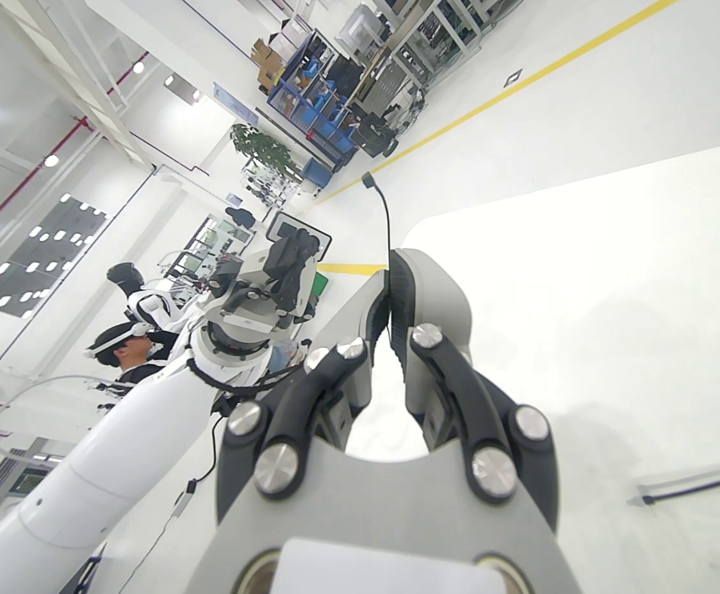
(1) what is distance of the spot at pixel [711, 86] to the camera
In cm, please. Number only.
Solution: 81.3
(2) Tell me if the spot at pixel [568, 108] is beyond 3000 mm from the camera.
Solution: No
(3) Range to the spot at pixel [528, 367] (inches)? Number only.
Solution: 10.5
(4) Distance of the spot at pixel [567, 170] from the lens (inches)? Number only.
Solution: 46.0
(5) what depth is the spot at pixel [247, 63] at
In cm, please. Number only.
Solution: 392.4
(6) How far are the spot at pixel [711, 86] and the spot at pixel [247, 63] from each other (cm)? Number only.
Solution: 496.2
